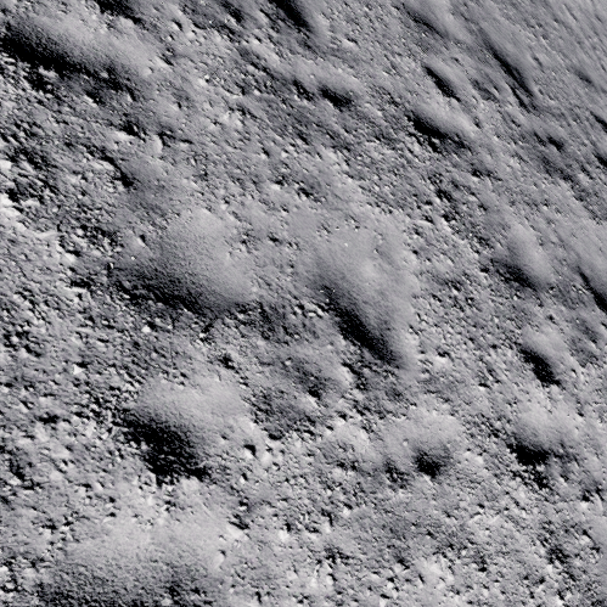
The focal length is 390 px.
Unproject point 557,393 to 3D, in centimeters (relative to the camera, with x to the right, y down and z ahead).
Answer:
(301, 107, 433)

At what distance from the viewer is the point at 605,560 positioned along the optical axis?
3.76 m

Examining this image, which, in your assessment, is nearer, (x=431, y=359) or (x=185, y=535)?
(x=185, y=535)

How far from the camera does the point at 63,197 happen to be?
3.10 m

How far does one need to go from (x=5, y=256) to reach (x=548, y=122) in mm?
7616

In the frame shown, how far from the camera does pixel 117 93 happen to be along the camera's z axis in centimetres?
362

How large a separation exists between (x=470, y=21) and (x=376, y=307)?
5.84 m

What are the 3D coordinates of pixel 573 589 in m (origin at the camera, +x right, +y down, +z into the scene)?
(2.71, 2.87, 3.50)

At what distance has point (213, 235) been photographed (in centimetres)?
345

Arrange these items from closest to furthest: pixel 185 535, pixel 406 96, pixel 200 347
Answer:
1. pixel 185 535
2. pixel 200 347
3. pixel 406 96

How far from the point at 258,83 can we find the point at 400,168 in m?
1.79

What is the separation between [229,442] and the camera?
289 cm

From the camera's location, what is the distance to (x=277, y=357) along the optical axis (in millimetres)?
3275

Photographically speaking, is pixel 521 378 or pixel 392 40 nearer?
pixel 521 378

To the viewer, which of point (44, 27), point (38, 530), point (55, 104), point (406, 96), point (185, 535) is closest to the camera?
point (38, 530)

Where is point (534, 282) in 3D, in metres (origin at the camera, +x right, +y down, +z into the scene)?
(2.99, -0.25, 4.87)

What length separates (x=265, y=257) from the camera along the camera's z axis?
11.7 ft

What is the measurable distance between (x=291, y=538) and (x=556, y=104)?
805cm

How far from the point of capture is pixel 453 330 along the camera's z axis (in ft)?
13.4

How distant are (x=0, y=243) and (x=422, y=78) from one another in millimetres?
5281

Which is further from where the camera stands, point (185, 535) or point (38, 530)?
point (185, 535)

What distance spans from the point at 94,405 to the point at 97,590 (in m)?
1.12

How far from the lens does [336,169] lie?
4271mm
